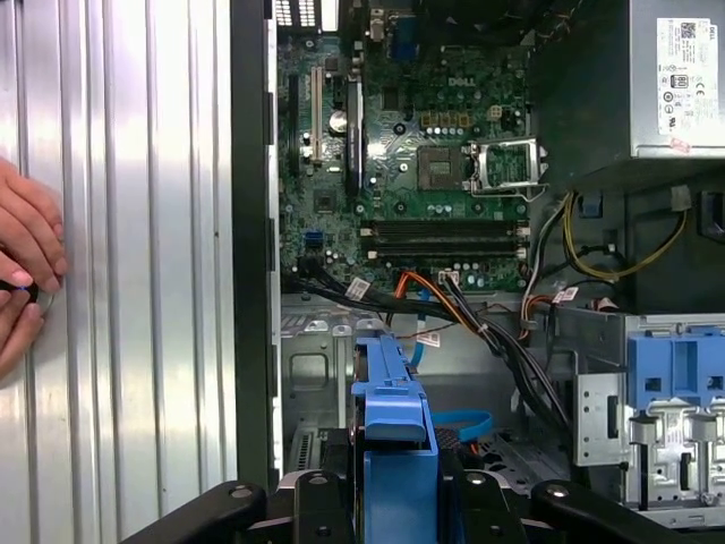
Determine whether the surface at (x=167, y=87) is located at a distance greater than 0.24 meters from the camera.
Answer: Yes
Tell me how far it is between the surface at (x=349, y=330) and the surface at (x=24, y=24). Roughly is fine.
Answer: Roughly 0.44 meters
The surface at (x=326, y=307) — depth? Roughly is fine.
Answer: Roughly 0.43 meters
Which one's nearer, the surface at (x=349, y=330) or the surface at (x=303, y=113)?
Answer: The surface at (x=349, y=330)
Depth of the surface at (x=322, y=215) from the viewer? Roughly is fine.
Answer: Roughly 0.42 meters
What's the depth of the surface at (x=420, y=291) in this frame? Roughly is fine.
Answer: Roughly 0.40 meters
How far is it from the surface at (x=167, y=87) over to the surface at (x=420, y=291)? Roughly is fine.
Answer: Roughly 0.31 meters
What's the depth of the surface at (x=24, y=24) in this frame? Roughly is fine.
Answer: Roughly 0.42 meters
